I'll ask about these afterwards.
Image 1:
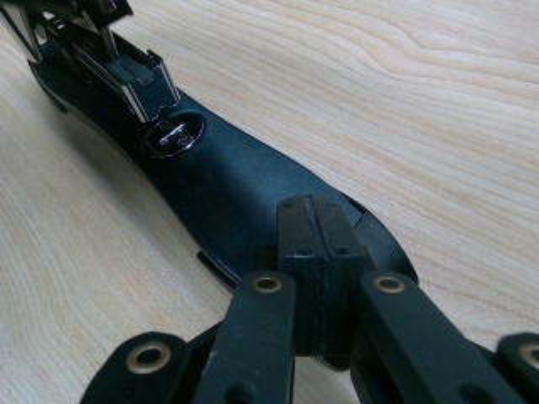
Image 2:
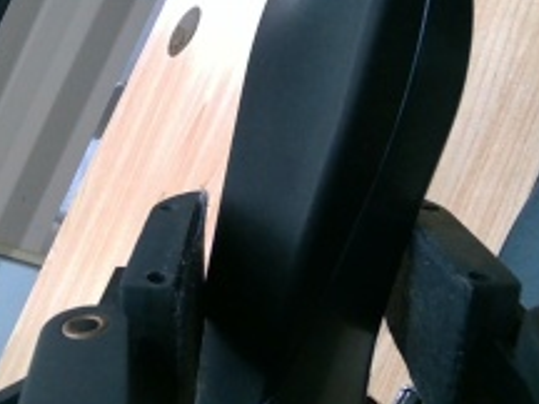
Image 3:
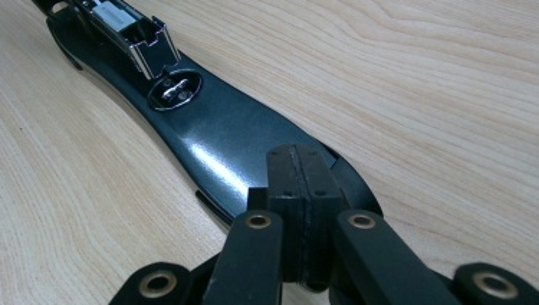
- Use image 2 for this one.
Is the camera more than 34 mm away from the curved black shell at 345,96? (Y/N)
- Y
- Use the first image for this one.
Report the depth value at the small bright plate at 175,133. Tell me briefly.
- Close to 154 mm.
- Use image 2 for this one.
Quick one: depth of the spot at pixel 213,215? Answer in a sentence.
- I'd say 336 mm.
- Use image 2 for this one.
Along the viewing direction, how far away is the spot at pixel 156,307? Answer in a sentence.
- Its depth is about 73 mm.
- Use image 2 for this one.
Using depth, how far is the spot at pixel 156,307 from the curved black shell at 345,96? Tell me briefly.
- Roughly 39 mm.
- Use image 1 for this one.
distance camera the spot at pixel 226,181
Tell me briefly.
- 137 mm from the camera.
